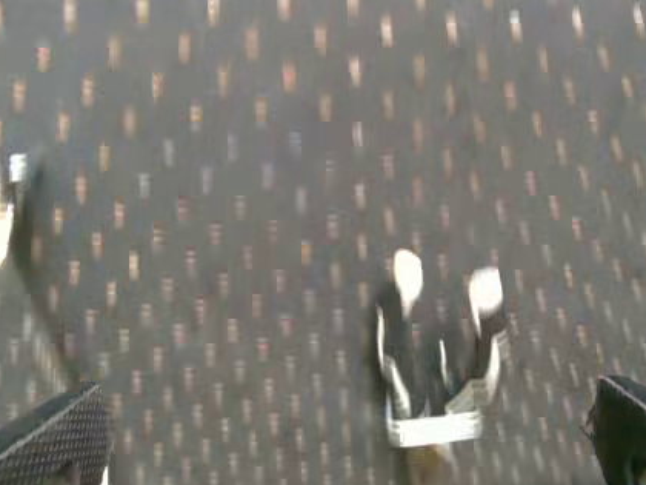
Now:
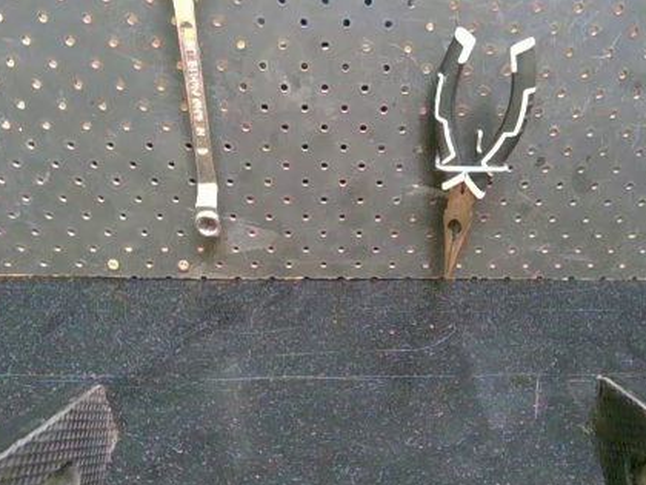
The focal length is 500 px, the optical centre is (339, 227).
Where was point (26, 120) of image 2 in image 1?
out of view
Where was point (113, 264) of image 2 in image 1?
out of view
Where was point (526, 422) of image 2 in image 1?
out of view
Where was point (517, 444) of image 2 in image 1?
out of view
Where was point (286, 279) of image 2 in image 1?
out of view
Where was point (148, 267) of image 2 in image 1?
out of view
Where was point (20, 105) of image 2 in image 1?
out of view
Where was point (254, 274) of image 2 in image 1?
out of view
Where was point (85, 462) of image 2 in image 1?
on the gripper
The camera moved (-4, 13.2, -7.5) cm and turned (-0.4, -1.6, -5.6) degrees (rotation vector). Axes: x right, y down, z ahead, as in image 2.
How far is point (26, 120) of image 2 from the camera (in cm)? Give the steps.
Match in image 1: out of view, so can't triangulate
Depth by eye ≈ 32.0 cm
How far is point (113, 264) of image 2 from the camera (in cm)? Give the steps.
Match in image 1: out of view, so can't triangulate
Depth by eye ≈ 36.8 cm
